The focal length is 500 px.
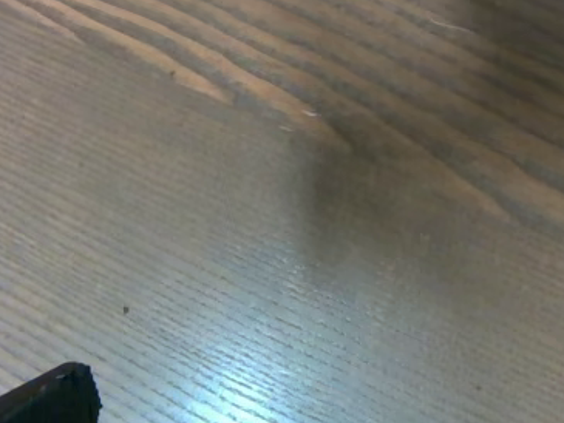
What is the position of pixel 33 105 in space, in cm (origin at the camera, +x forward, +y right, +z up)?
(24.5, -11.6, 5.0)

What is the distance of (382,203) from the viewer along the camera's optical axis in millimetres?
217

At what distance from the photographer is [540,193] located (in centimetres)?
20.7

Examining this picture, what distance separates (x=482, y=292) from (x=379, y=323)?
1.82 inches

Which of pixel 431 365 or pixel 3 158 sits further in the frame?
pixel 3 158

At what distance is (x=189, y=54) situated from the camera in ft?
0.771

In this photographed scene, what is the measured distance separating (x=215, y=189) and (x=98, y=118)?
6.5 cm

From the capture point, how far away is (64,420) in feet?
0.297

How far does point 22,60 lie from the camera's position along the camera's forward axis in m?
0.248

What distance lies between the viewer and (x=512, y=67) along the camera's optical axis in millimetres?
212

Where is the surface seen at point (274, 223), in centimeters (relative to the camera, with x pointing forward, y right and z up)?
(22.4, -0.3, -0.5)

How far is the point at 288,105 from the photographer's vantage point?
0.226 metres

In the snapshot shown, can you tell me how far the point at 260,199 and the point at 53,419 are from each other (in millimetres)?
147

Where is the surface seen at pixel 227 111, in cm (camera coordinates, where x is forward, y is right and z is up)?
(23.0, -2.4, 4.5)

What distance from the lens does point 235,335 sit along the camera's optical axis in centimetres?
22.3

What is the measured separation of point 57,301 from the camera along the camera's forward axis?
237 millimetres

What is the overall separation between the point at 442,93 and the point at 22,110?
19.4 cm

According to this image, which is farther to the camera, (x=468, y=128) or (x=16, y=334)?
(x=16, y=334)

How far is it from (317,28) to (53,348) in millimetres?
188

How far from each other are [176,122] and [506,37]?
0.498 feet

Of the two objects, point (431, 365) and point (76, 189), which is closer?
point (431, 365)
